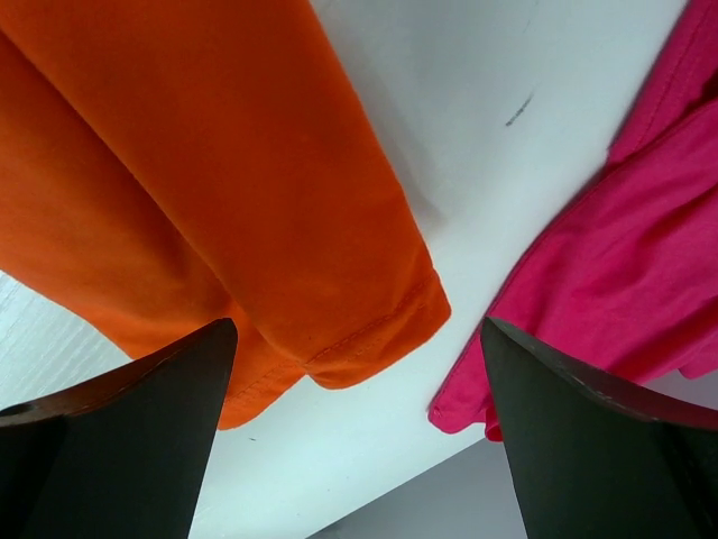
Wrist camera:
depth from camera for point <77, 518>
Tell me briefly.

The camera sees point <77, 518> at a depth of 7.0 cm.

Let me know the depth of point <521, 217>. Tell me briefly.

The range from the camera to point <521, 217> is 19.6 cm.

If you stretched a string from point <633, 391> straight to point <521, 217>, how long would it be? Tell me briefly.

A string stretched from point <633, 391> to point <521, 217> would measure 12.3 cm.

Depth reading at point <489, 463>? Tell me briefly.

Point <489, 463> sits 44.8 cm from the camera.

